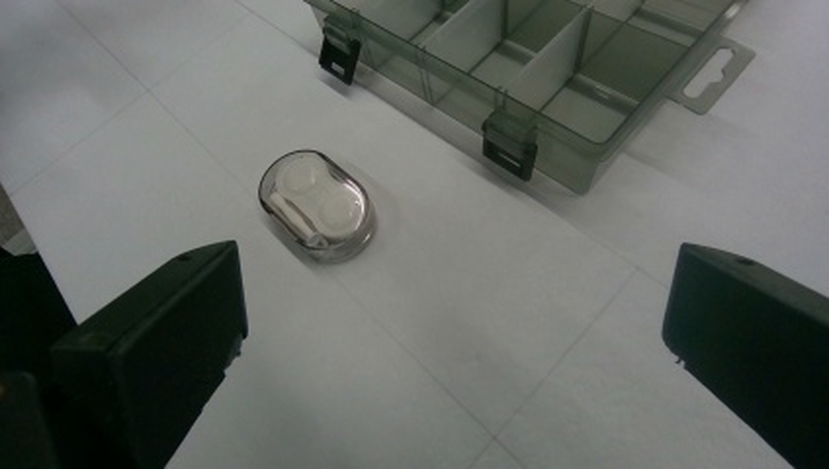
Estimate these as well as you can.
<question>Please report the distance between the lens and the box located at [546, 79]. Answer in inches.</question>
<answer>8.1</answer>
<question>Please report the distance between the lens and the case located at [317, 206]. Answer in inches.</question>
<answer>7.9</answer>
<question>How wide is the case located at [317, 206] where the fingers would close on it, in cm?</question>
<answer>4.0</answer>
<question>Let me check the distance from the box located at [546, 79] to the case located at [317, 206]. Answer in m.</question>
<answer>0.126</answer>
